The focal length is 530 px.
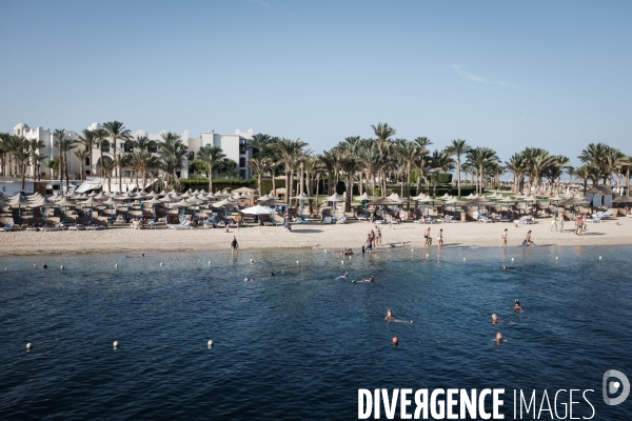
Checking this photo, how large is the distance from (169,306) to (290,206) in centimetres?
3212

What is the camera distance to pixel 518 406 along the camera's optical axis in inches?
547

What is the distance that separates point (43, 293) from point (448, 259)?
23.5 metres

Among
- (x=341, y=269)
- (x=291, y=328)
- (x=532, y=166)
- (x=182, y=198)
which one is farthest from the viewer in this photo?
(x=532, y=166)

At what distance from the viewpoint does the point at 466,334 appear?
19438mm

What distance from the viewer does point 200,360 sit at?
16.8 m

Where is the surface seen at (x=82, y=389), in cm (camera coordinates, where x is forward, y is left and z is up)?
(1455, 635, -489)

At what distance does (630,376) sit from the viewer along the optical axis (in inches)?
614

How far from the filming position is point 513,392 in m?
14.7

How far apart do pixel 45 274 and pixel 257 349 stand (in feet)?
55.1

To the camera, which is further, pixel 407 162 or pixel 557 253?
pixel 407 162

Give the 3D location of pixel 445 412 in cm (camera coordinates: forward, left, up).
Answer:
(1356, -327, -512)

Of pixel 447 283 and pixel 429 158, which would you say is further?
pixel 429 158

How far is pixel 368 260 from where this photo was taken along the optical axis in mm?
33969

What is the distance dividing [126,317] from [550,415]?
15335 mm

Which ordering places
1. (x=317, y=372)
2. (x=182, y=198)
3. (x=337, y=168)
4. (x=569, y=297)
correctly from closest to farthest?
(x=317, y=372)
(x=569, y=297)
(x=182, y=198)
(x=337, y=168)

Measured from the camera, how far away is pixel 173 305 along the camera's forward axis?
22.8m

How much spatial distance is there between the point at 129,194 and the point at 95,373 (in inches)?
1589

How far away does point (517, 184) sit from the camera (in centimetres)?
7469

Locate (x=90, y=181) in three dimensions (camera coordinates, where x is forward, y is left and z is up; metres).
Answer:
(79.12, 33.43, 4.29)

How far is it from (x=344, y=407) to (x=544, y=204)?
194ft

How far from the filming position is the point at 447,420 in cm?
1327
